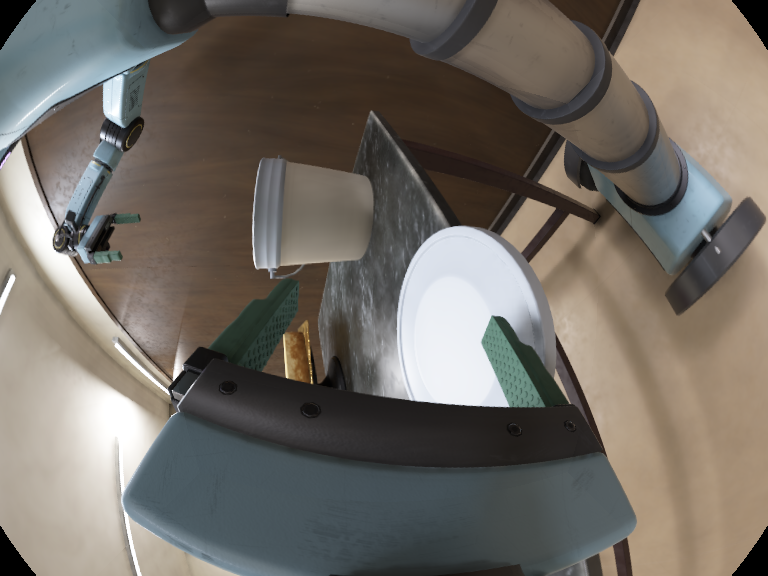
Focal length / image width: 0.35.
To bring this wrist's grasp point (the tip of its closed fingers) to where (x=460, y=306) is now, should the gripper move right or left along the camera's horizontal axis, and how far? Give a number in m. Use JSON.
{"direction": "right", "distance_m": 0.055}

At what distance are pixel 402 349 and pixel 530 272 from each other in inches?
7.47

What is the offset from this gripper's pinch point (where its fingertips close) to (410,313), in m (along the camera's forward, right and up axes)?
(0.139, 0.022, -0.013)

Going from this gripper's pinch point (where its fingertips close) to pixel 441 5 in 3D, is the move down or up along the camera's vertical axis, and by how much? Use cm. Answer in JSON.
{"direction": "up", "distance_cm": 21.1}

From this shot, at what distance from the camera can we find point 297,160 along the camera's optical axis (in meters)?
0.780

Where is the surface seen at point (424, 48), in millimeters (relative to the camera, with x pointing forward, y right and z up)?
(165, 34, 202)

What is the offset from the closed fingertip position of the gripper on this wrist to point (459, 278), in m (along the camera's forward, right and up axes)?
(0.060, 0.054, 0.022)

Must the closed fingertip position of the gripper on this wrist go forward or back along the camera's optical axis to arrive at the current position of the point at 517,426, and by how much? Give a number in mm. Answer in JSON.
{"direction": "back", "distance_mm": 94}

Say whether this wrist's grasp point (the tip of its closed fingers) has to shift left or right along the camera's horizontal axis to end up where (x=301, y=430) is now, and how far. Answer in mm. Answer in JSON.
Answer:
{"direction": "left", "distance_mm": 24}

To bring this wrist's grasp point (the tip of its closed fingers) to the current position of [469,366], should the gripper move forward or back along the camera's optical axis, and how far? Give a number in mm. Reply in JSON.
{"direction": "forward", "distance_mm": 47}

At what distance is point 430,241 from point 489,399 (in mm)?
147

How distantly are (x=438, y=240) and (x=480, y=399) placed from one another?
0.456ft

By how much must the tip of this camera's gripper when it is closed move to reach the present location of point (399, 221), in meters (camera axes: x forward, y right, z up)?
(0.184, 0.013, 0.098)

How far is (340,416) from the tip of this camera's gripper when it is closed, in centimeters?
9.9

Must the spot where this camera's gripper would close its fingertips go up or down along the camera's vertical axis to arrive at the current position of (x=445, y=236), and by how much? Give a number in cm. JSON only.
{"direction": "up", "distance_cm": 5.9}

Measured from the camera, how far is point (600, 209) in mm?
751

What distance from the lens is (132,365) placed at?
1516 millimetres

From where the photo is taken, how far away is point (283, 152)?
2.434 ft

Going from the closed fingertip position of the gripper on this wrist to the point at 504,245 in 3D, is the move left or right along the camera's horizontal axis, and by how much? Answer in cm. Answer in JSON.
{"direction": "right", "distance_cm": 7.3}

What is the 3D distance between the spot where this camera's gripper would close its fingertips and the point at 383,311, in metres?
0.237
